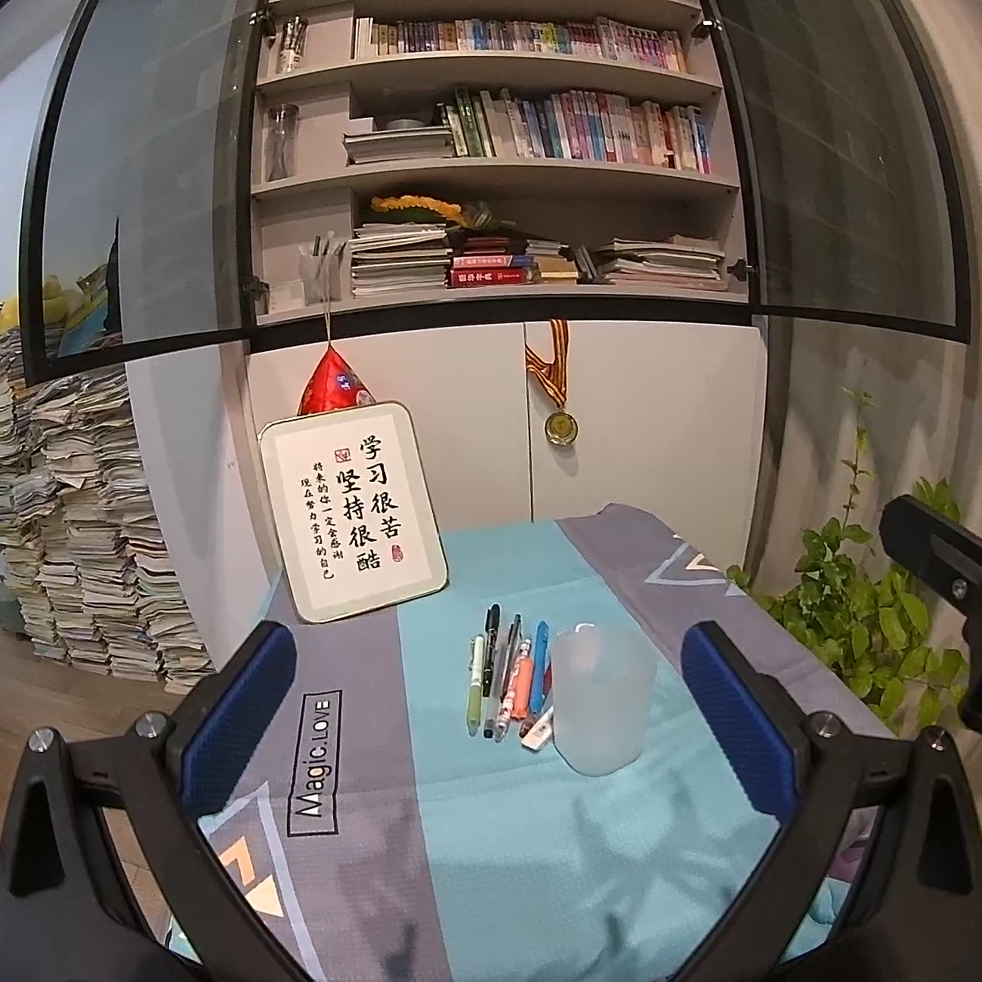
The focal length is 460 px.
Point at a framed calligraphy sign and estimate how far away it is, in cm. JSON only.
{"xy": [354, 511], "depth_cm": 52.7}
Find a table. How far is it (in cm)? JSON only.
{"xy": [492, 869], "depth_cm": 22.7}
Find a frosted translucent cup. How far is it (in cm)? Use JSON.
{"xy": [602, 699], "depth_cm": 26.8}
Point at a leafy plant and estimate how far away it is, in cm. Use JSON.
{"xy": [870, 605], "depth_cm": 57.3}
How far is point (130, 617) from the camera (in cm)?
92.3
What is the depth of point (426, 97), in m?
0.743
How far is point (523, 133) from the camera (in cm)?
77.8
